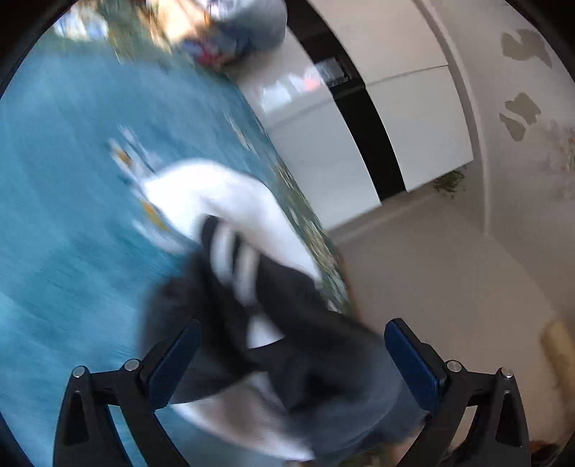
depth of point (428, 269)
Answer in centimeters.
224.3 cm.
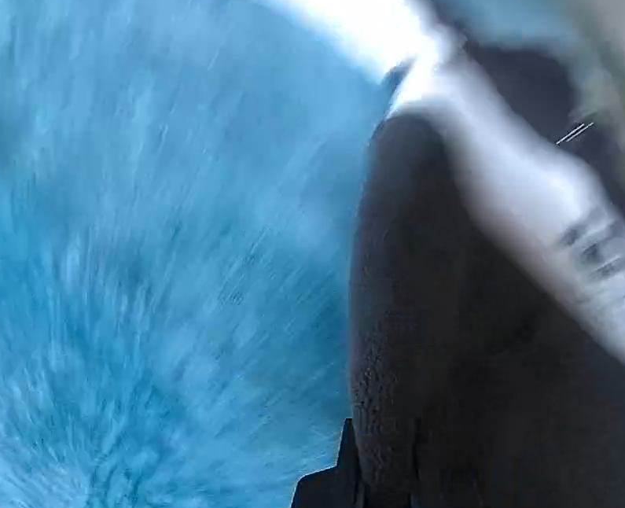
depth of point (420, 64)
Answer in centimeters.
26.6 cm.
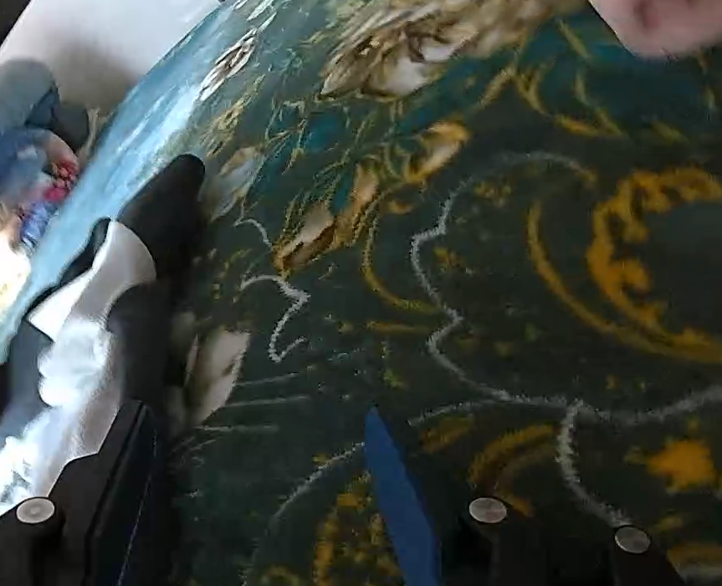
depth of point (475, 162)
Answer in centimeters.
17.8 cm.
